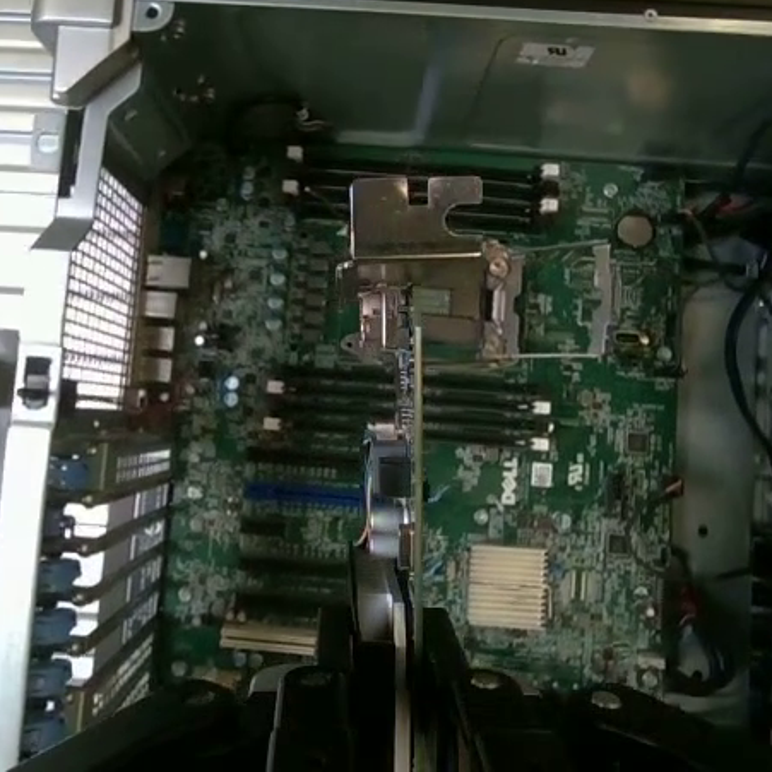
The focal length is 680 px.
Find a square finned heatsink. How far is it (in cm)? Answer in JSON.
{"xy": [516, 587], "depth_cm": 37.6}
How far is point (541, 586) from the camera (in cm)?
37.8
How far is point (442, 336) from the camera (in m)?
0.39
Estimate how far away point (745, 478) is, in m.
0.38
